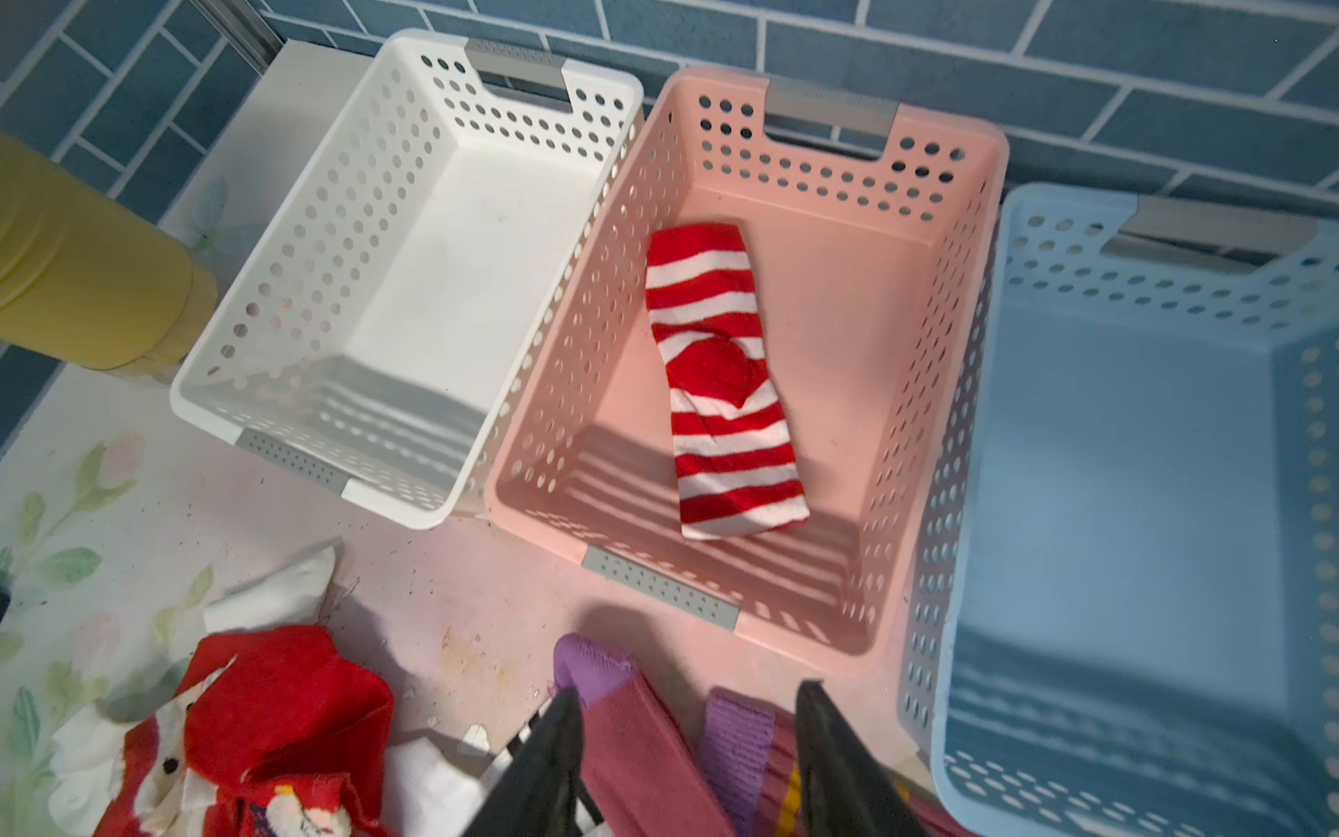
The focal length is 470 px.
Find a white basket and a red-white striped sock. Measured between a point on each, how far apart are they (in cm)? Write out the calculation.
White basket: at (304, 239), depth ≈ 32.6 cm
Red-white striped sock: at (724, 391), depth ≈ 31.5 cm
Gap across the image ≈ 30.8 cm
Depth gap = 32.6 - 31.5 = 1.1 cm
Distance = √(gap across the image² + depth gap²) = √(30.8² + 1.1²) = 30.8 cm
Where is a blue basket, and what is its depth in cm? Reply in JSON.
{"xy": [1160, 290], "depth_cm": 28.2}
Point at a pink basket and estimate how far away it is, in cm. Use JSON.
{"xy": [935, 405], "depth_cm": 24.5}
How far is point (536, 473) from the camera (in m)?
0.287
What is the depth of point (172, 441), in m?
0.386
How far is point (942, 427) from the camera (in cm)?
23.4
